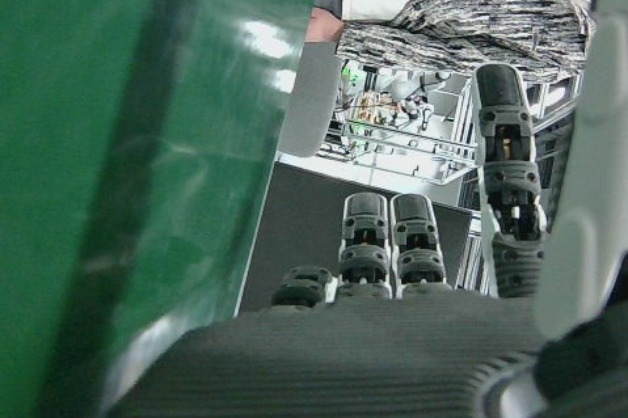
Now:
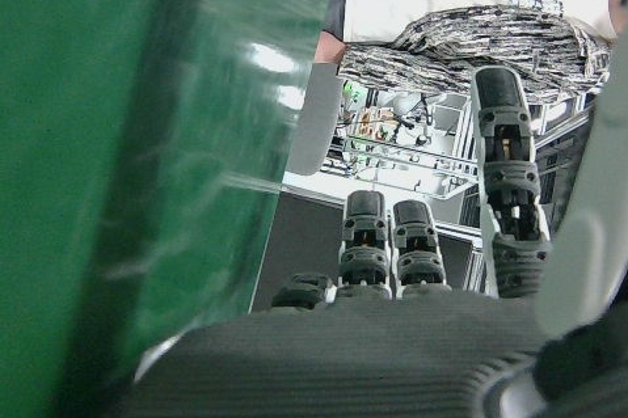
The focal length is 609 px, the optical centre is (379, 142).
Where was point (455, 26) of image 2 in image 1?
[454, 4]
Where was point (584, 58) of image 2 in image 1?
[584, 36]
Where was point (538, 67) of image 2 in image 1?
[538, 45]
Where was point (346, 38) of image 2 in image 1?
[345, 16]
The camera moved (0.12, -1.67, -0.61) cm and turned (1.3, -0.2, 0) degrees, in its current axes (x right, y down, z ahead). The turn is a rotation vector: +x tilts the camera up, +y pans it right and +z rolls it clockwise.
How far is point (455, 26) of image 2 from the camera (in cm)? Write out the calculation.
Same point in image 1: (454, 4)
Lens distortion: small
Without the rotation = (454, 4) rotated by (-1.3, 0.2, 0) degrees = (456, 18)
Shift in y = 18 - 26 = -8 px, too small to triangulate
Depth ≈ 131.9 cm
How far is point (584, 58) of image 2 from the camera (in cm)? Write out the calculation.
Same point in image 1: (584, 36)
Lens distortion: small
Without the rotation = (584, 36) rotated by (-1.3, 0.2, 0) degrees = (586, 50)
Shift in y = 50 - 58 = -8 px, too small to triangulate
Depth ≈ 137.2 cm
